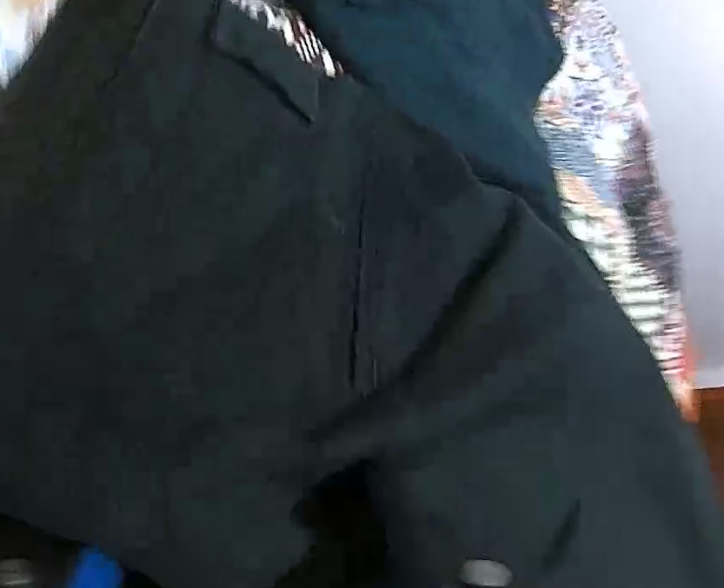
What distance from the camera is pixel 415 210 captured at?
0.173 meters

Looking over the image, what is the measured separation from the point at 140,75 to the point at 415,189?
95mm

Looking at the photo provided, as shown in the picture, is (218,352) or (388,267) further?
(388,267)

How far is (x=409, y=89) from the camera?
293 mm

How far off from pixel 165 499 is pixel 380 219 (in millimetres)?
102

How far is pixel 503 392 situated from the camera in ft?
0.492

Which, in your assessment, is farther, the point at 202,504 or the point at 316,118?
the point at 316,118

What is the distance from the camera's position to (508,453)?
0.142 meters

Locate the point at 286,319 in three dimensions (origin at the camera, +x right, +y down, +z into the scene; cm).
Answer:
(-1.9, 0.6, 13.2)

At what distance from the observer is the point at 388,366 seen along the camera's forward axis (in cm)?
14.3

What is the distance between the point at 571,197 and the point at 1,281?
1.257ft

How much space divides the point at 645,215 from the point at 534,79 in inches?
14.03

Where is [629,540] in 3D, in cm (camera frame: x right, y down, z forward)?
(8.8, 7.2, 13.9)

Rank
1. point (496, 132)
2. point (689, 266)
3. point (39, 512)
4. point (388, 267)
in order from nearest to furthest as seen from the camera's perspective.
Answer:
1. point (39, 512)
2. point (388, 267)
3. point (496, 132)
4. point (689, 266)

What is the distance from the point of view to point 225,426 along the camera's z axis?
4.48 inches

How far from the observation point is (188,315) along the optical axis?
11.9 cm

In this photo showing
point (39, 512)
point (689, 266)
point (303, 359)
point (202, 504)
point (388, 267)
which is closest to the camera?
point (39, 512)

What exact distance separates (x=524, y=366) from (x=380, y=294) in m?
0.050

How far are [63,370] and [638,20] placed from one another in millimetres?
1649

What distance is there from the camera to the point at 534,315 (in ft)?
0.552

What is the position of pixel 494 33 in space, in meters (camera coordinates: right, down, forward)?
(0.115, -0.208, 0.388)

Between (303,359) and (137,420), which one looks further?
(303,359)

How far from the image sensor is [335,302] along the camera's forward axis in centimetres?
14.1
